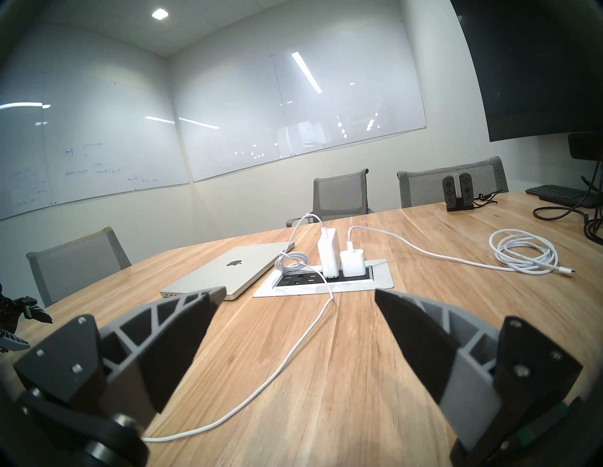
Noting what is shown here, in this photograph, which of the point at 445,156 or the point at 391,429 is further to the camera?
the point at 445,156

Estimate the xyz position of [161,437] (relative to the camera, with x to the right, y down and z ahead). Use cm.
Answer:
(-12.4, 19.0, 16.2)

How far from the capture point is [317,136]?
2515 millimetres

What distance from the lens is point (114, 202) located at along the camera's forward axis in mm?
1982

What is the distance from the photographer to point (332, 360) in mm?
232

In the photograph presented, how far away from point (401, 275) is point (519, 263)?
0.190m

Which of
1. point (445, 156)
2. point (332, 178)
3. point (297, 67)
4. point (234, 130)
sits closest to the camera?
point (332, 178)

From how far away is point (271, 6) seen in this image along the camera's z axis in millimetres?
2347

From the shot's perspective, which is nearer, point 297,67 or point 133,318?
point 133,318

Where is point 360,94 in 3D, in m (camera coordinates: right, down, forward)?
(0.656, -1.430, 2.314)

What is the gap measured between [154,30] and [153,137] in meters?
1.349

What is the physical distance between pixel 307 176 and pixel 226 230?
1301 millimetres

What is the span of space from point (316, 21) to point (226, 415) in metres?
3.249

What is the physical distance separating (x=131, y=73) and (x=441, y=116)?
10.896 ft

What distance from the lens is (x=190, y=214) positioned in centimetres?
290.1

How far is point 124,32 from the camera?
6.546ft

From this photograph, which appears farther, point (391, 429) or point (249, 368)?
point (249, 368)

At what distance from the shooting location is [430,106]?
198.2 cm

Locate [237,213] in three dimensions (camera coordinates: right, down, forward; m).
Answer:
(-0.792, -0.208, 2.956)

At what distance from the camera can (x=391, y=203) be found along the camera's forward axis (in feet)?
8.159

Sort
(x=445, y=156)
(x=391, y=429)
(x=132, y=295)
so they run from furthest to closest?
1. (x=445, y=156)
2. (x=132, y=295)
3. (x=391, y=429)

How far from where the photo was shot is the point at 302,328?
0.298 m

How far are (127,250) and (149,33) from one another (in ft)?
8.523
